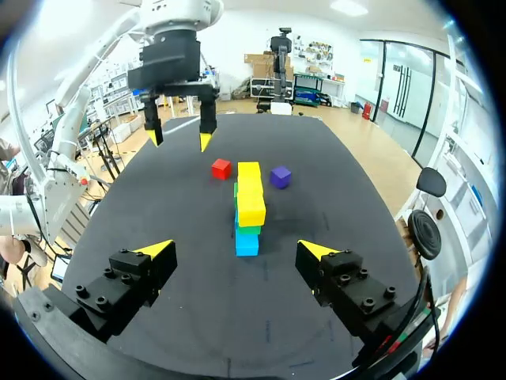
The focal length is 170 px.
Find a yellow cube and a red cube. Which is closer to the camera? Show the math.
Yellow cube: at (250, 202), depth ~ 18.9 cm
Red cube: at (222, 168), depth ~ 33.6 cm
Compare the depths: 18.9 < 33.6
Closer to the camera: yellow cube
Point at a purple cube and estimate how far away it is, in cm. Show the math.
Pixel: (280, 174)
Edges: (280, 166), (280, 188)
Apparent span = 188 - 166 = 22 px
True span ~ 4.5 cm
Distance = focal length * true span / apparent span = 170 * 4.5 / 22 = 34.8 cm
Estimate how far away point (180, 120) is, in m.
0.64
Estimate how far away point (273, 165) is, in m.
0.39
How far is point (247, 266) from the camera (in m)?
0.21
